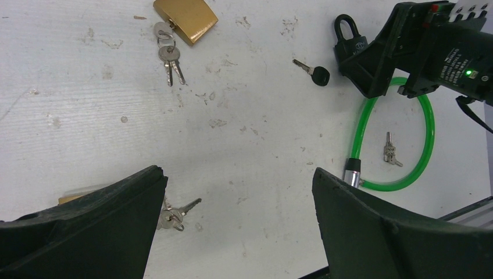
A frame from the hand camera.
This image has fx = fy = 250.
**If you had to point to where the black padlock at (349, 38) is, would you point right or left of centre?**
right

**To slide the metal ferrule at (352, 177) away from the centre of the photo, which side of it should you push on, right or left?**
left

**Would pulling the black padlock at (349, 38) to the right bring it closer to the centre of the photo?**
no

